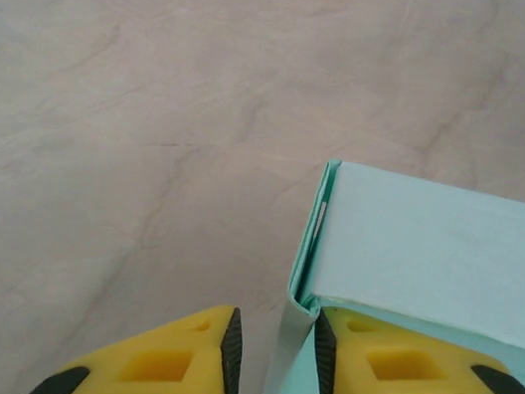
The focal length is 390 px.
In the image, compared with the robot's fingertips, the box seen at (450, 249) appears higher.
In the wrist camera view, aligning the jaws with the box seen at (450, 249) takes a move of 0.036 metres to the right and 0.023 metres up.
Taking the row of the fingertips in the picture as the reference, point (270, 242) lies above it.
